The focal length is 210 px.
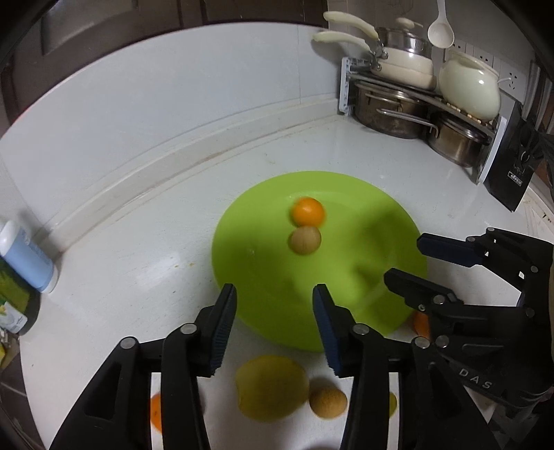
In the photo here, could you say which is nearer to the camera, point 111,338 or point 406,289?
point 406,289

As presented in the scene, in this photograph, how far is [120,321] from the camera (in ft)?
0.556

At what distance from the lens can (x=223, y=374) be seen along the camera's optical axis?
14.2 cm

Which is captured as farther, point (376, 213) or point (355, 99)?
point (355, 99)

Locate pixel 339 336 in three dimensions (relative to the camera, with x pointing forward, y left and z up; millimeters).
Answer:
(74, -26, -40)

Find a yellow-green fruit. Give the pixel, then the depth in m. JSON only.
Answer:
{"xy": [272, 387], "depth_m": 0.100}

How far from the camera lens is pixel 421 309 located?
9.8 cm

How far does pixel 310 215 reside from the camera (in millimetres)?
218

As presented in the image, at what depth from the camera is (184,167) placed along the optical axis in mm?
334

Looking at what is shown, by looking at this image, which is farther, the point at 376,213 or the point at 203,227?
the point at 203,227

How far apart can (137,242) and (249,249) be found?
0.159m

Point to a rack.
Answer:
(437,102)

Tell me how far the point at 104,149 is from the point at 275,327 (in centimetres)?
34.2

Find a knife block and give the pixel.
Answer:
(509, 172)

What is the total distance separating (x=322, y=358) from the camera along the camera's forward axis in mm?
147

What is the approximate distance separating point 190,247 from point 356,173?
261 mm

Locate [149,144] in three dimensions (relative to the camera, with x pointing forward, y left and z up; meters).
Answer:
(0.281, 0.205, 0.147)

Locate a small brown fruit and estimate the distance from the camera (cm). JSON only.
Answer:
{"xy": [305, 239], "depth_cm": 19.6}

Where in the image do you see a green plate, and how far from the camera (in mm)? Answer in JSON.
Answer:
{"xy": [364, 277], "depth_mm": 186}

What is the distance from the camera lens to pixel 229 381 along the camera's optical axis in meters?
0.138

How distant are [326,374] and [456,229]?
0.846 feet

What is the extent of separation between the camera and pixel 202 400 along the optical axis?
125mm
